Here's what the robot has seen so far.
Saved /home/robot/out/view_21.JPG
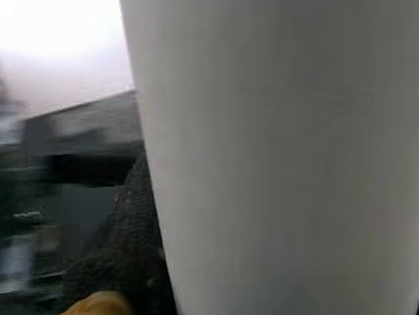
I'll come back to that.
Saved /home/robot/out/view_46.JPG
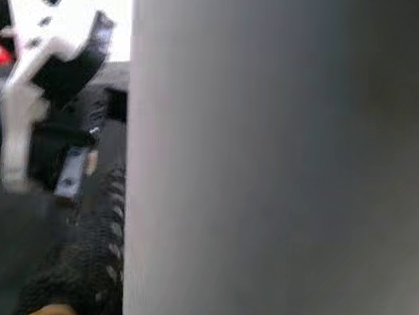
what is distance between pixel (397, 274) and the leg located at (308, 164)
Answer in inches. 0.8 inches
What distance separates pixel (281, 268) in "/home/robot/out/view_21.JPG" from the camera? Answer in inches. 2.1 inches
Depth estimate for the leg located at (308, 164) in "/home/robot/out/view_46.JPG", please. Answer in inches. 2.0 inches
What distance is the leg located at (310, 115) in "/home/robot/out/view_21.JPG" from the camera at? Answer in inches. 1.9 inches
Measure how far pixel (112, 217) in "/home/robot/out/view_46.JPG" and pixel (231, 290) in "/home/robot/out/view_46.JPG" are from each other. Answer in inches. 1.2 inches
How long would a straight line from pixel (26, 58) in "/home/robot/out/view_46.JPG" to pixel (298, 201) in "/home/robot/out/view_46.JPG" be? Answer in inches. 8.0 inches
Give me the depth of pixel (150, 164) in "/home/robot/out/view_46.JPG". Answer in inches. 2.3 inches
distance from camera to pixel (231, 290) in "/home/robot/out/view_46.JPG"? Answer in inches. 2.3 inches
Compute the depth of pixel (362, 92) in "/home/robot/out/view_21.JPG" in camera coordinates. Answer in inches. 1.9 inches
